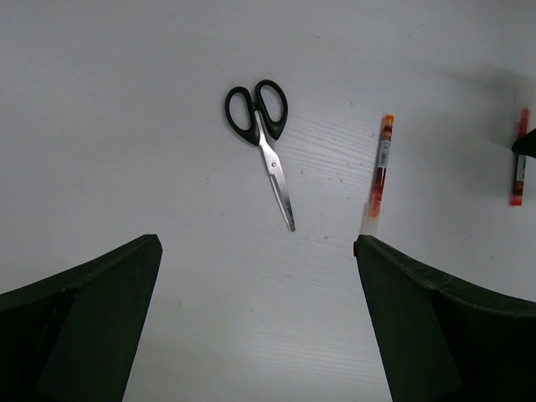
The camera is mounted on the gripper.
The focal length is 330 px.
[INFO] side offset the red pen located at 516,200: right: 11.3 inches
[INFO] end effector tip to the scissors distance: 8.3 inches
